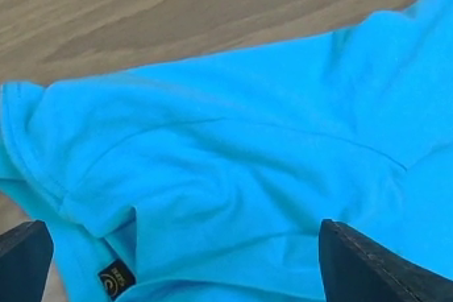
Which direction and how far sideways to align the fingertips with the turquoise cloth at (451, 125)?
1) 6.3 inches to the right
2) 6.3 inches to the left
1) 6.3 inches to the right
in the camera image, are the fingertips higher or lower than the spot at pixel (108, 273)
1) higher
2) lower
1) higher
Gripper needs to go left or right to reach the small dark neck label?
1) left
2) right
1) left
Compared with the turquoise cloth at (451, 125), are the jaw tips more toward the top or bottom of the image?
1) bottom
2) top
1) bottom
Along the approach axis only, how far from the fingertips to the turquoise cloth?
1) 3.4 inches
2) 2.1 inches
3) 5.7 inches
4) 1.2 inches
3) 5.7 inches
